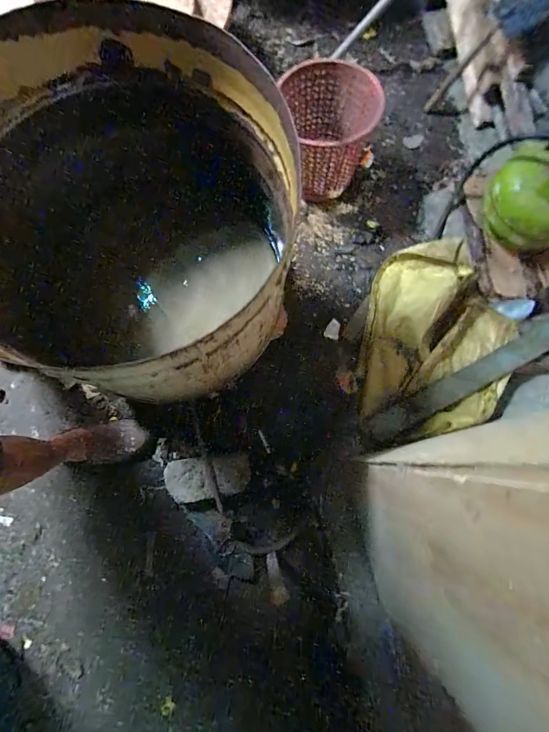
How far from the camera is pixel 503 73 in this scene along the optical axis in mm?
1143

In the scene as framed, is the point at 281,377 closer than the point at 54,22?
No

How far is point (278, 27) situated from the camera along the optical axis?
1.391m

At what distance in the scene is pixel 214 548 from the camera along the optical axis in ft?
3.290

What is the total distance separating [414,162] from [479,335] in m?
0.647

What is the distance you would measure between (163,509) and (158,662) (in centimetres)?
37.3

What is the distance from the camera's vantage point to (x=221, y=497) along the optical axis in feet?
3.307

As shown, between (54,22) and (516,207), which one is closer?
(54,22)

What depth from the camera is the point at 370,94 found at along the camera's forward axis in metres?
1.015

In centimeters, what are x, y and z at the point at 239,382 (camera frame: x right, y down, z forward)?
(-10.5, 5.0, 111.4)

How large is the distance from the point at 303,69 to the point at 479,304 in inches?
32.47

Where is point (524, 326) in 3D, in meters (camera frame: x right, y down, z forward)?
(0.725, -0.115, 1.063)

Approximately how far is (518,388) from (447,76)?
1.088m

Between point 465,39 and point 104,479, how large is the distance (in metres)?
1.818

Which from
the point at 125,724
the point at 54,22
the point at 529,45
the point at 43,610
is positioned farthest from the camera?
the point at 529,45

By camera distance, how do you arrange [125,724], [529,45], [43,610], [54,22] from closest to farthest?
[54,22], [125,724], [43,610], [529,45]

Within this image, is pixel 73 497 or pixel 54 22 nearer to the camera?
pixel 54 22

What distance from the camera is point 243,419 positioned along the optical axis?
1.098 meters

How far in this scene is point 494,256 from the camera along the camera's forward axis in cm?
105.1

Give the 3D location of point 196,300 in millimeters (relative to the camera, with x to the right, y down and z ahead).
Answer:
(-212, -178, 991)

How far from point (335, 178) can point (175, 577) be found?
1244mm

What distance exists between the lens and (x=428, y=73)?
50.69 inches

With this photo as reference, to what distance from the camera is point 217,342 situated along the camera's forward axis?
530 millimetres
